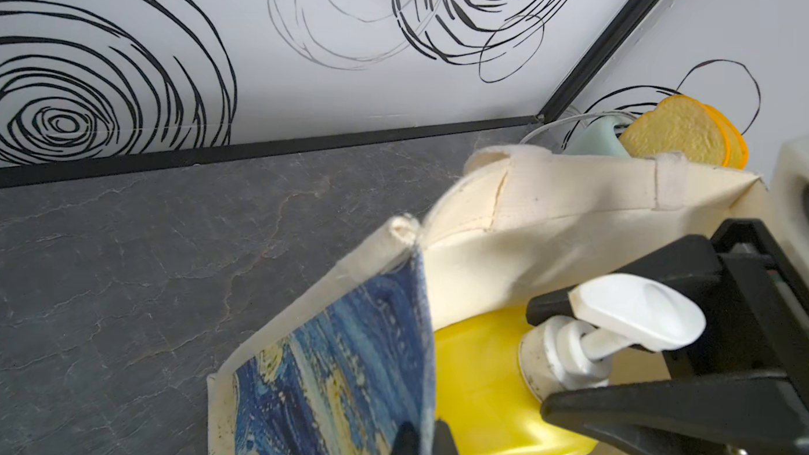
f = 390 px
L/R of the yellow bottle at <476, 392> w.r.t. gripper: right
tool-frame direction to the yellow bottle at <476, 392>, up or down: down
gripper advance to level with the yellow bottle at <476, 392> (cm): 6
